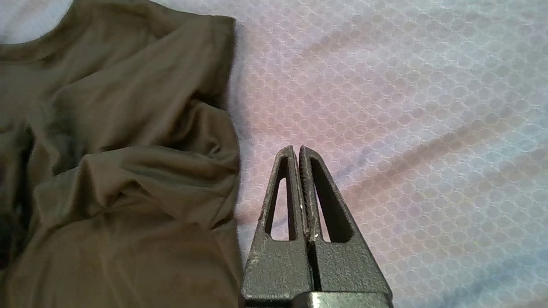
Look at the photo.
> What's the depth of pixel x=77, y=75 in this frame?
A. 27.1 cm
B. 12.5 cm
A.
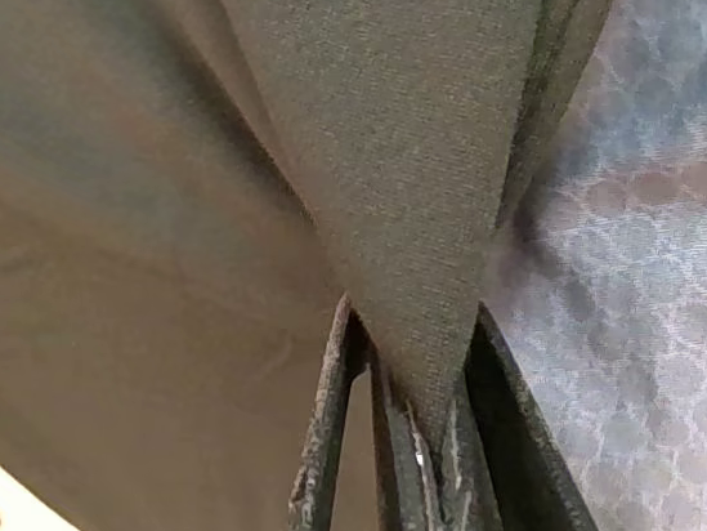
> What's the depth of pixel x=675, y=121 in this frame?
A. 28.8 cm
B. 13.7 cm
B.
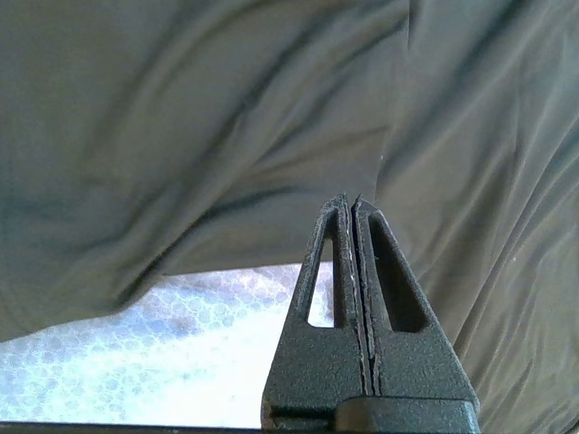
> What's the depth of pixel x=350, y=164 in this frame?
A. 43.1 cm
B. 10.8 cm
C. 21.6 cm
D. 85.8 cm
C.
